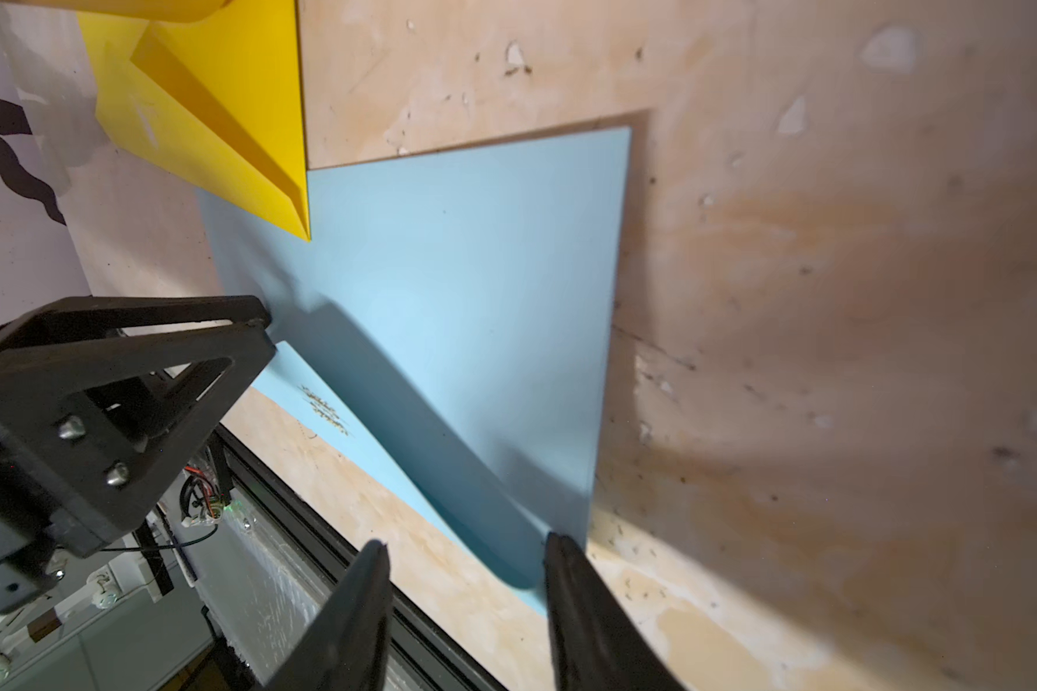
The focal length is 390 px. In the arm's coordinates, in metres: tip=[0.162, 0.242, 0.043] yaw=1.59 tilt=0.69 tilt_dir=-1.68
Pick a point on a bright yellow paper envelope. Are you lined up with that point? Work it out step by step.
Bright yellow paper envelope: at (198, 103)
Spot straight below the gripper: (534, 486)
Offset right in the picture ~ -0.155 m
Offset up in the picture ~ 0.104 m
Picture right, in the arm's axes = (cos(yaw), sin(yaw)) = (cos(1.59), sin(1.59)) = (-0.019, 1.000)
Picture up, in the arm's axes = (-sin(yaw), cos(yaw)) = (-1.000, -0.019)
Move = offset right * picture right + offset up * picture up = -0.155 * (-0.019, 1.000) + 0.104 * (-1.000, -0.019) = (-0.101, -0.157) m
New position = tip + move = (0.162, 0.242) + (-0.101, -0.157) = (0.061, 0.085) m
Distance to move = sqrt((-0.101)**2 + (-0.157)**2) = 0.187 m
Lined up (within 0.02 m)? 0.187 >= 0.02, so no
